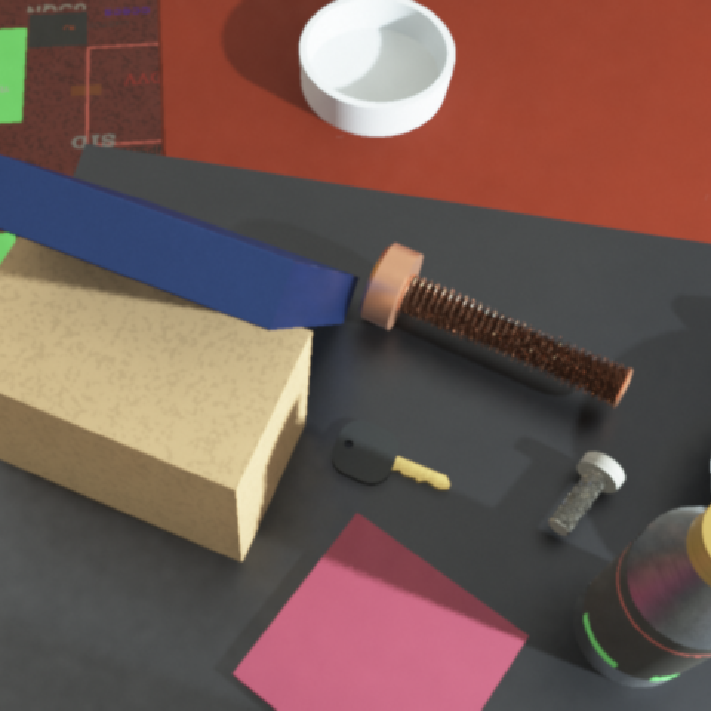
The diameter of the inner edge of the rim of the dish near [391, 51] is 7.5 centimetres.
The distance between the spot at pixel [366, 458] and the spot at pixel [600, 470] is 9.9 centimetres.
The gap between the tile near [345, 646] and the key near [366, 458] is 1.5 centimetres.
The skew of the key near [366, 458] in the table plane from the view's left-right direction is 22°.
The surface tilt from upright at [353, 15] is 3°.
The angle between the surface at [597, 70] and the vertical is 90°.
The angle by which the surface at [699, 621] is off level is 66°.
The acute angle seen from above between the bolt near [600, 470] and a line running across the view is 51°.
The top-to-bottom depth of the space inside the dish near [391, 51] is 1.9 centimetres.
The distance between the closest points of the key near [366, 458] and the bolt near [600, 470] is 4.3 centimetres.
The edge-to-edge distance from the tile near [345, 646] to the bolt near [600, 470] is 4.4 centimetres.
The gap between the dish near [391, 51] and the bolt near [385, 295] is 8.6 centimetres.
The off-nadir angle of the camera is 29°.
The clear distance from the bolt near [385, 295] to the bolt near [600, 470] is 2.3 centimetres.
